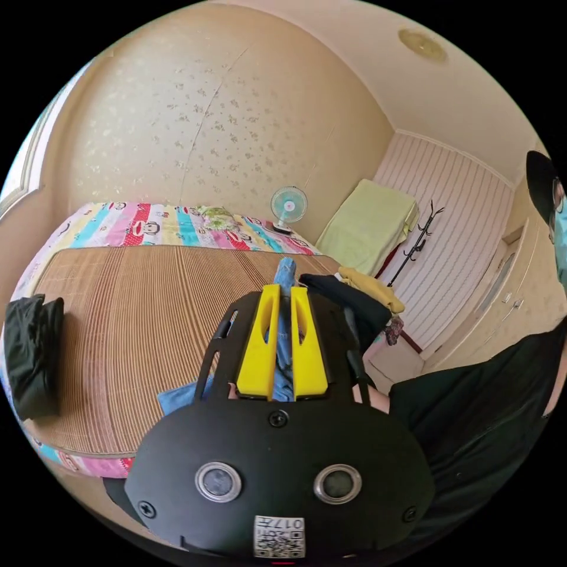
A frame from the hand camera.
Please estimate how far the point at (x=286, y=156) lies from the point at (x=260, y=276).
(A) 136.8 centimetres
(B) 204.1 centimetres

A

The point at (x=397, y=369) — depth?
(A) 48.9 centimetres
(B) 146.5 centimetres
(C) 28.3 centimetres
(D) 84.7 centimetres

B

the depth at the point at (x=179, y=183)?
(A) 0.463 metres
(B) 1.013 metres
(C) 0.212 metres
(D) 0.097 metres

B

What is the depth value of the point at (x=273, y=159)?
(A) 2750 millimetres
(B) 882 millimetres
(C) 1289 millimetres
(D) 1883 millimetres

C

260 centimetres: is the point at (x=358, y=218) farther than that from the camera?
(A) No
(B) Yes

A

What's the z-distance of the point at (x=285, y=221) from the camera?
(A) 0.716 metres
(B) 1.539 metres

B

